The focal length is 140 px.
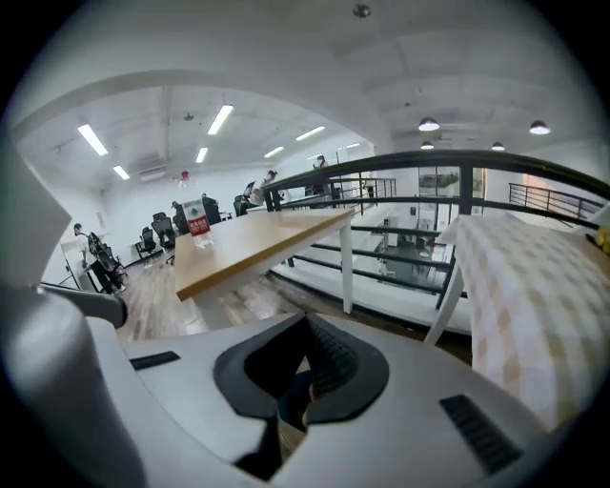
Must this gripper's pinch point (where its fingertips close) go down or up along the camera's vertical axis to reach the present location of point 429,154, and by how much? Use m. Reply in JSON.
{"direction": "up", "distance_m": 0.466}

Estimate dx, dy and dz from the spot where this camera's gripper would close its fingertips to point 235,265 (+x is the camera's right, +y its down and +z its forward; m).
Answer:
(-0.164, 0.001, 0.210)

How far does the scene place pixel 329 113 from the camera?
2.048 metres

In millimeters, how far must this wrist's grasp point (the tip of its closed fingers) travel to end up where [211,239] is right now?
629

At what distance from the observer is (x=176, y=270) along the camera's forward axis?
0.326 meters

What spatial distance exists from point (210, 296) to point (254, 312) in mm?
1046

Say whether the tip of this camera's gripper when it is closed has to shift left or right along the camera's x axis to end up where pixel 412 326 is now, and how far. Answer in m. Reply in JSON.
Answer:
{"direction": "right", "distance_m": 0.683}

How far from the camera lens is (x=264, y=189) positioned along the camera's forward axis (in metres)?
1.370

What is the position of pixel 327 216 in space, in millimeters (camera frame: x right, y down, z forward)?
(87, -117, 642)

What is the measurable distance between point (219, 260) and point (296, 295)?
106.0cm

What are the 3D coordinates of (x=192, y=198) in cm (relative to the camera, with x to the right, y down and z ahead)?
(-47.2, -17.9, 47.8)

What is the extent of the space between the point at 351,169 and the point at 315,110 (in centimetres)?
206.4

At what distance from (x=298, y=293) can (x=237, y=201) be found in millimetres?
3518

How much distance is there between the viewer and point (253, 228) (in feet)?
2.278

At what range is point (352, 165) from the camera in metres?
0.758

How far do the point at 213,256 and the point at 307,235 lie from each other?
0.312 metres

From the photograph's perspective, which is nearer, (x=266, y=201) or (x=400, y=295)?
(x=400, y=295)

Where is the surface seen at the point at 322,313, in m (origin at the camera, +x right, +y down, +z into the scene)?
(0.113, 0.553, 1.056)

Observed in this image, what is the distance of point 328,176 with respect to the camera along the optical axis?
905 millimetres

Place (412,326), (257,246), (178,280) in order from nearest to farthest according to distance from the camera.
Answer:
(178,280) → (257,246) → (412,326)

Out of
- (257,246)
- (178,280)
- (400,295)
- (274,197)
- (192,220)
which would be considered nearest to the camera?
(178,280)

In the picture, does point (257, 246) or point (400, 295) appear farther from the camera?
point (400, 295)

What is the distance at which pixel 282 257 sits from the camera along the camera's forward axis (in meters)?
0.440

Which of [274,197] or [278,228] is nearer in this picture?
[278,228]

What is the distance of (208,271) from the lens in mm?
293

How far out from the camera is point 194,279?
25.9 cm

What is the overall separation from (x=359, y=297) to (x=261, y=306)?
865 mm
